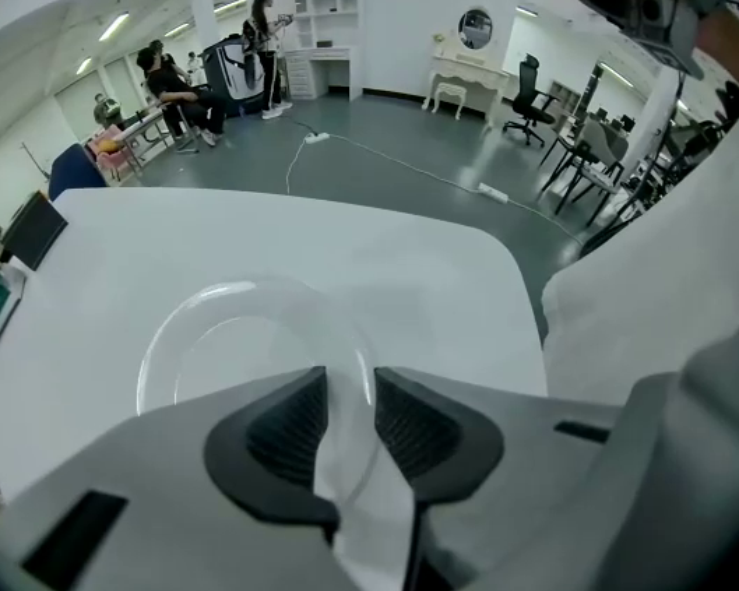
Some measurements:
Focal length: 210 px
Q: Judge whether point column 368, row 288 lies more than 0.1 meters away from the camera.
Options: No | Yes
A: Yes
Q: Where along the depth axis is point column 361, row 104, counting from the camera?
Options: 4.65 meters | 2.22 meters
A: 2.22 meters
Q: Is point column 530, row 352 nearer to the point the photo was taken from than point column 294, row 217?
Options: No | Yes
A: Yes
Q: How far does point column 525, row 247 lie from the point of view of this shot?
Options: 2.24 meters | 1.24 meters
A: 1.24 meters
Q: Of point column 391, row 147 and point column 485, row 134, which is a longer way from the camera?
Options: point column 485, row 134 | point column 391, row 147
A: point column 485, row 134
Q: Checking: how far is point column 525, row 247 from point column 368, row 288?
Options: 0.68 meters | 1.02 meters | 1.55 meters | 2.35 meters
A: 1.55 meters
Q: Using depth, how far is point column 361, row 104 from point column 485, row 134?
Options: 1.72 meters | 0.95 meters
A: 1.72 meters
